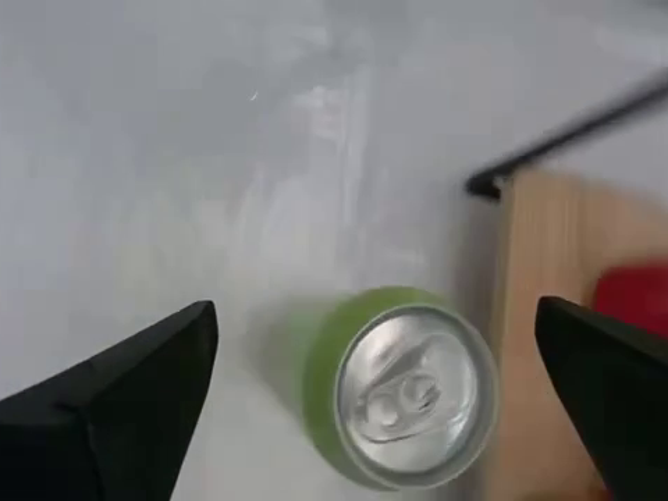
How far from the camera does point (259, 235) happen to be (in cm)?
25.2

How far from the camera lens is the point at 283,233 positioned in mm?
256

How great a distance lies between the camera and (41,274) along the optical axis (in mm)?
220

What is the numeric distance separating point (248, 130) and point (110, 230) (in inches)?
3.62

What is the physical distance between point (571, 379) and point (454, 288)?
191 millimetres

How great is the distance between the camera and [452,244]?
0.28 m

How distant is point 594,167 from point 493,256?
4.44 inches

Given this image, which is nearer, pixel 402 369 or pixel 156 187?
pixel 402 369

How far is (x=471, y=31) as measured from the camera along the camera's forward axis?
0.31 m

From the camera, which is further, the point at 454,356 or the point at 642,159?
the point at 642,159

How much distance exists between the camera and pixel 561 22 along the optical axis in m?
0.33

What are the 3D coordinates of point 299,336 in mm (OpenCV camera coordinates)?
(-19, 48, 252)

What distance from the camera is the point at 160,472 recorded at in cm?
8.1

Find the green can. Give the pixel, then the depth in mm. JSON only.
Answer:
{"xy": [398, 383], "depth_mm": 139}

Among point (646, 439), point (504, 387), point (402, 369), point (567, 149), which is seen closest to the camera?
point (646, 439)

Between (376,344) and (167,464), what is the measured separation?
0.239 ft

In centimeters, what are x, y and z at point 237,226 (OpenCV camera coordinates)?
(-5.3, -1.3, 24.9)

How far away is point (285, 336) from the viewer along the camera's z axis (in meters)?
0.25
